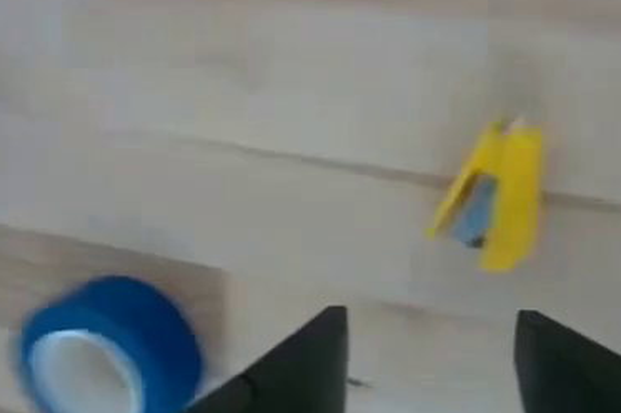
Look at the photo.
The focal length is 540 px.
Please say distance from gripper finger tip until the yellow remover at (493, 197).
About 5.5 centimeters.
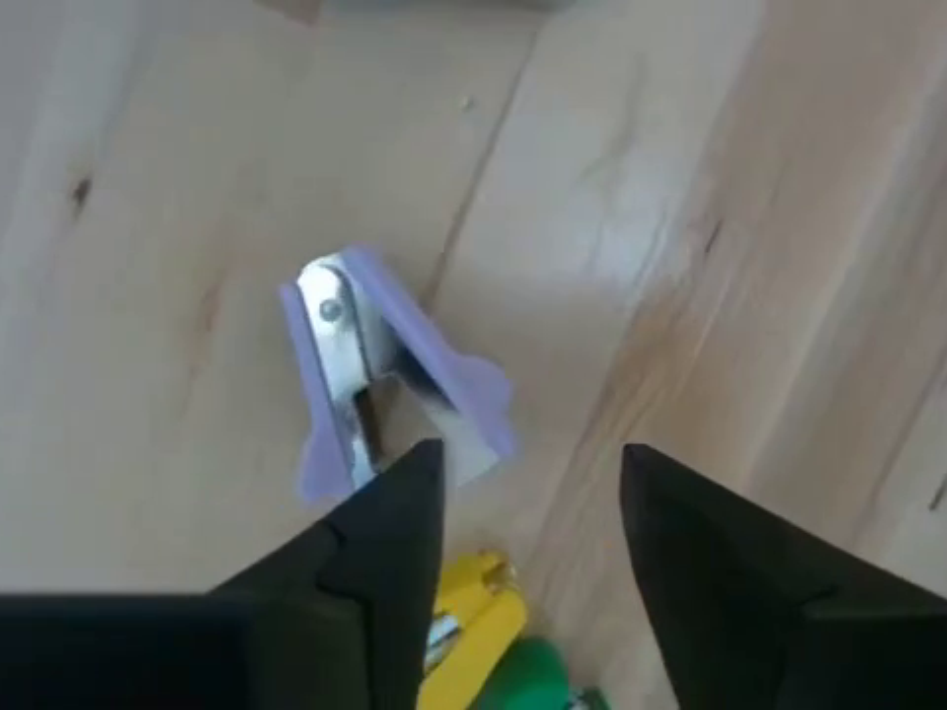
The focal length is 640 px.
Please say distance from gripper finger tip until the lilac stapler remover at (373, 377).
About 4.7 centimeters.
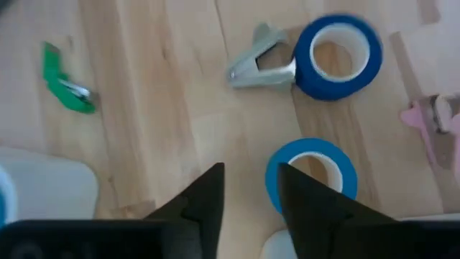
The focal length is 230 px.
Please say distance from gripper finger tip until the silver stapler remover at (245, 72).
About 10.3 centimeters.
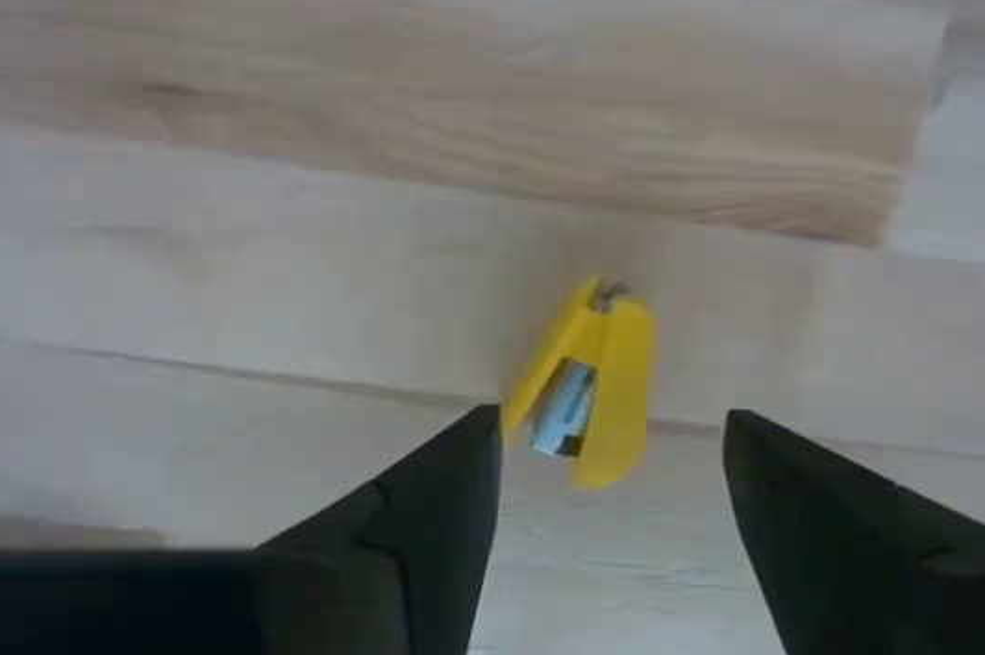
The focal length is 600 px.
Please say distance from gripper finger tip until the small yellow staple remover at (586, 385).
About 1.3 centimeters.
